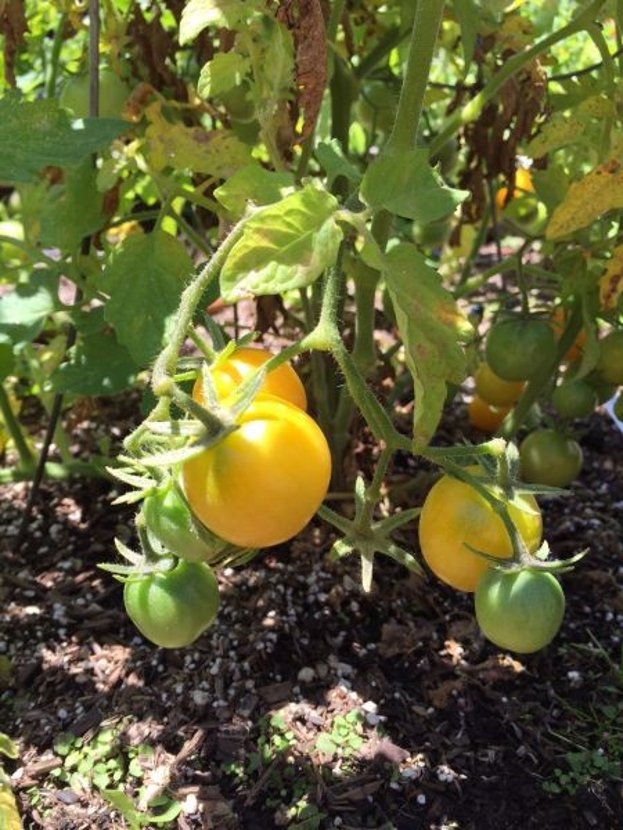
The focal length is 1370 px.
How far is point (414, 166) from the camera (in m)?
0.336
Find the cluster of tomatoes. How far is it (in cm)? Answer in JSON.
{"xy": [230, 500], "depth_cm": 31.1}
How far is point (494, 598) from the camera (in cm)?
36.2
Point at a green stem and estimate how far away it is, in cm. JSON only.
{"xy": [188, 313], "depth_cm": 32.2}
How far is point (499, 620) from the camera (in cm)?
36.1
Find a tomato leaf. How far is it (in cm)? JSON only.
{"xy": [425, 334], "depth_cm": 32.3}
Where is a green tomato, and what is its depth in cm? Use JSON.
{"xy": [173, 603], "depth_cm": 35.7}
